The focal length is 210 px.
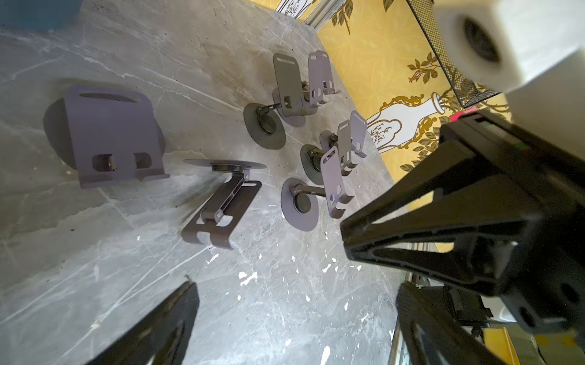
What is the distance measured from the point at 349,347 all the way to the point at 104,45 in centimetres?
47.2

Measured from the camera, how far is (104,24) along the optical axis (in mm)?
223

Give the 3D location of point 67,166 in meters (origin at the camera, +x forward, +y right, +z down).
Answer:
(0.168, -0.183, -0.012)

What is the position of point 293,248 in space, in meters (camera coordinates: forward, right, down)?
(0.297, 0.001, 0.088)

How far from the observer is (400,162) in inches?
27.93

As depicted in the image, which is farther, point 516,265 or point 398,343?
point 398,343

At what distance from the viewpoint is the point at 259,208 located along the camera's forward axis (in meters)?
0.281

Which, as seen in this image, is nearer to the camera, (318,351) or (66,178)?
(66,178)

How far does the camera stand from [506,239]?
7.7cm

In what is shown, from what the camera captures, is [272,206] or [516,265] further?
[272,206]

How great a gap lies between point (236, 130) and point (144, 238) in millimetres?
172

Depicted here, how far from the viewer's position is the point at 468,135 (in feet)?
0.340

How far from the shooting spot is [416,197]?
108mm

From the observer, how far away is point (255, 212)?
0.274 m

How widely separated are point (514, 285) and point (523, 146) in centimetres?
5.6

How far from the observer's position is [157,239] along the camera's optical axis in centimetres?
19.2

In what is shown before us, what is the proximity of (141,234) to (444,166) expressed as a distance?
0.765 ft

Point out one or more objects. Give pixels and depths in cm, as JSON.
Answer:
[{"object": "phone stand", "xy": [222, 206], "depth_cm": 20.3}]
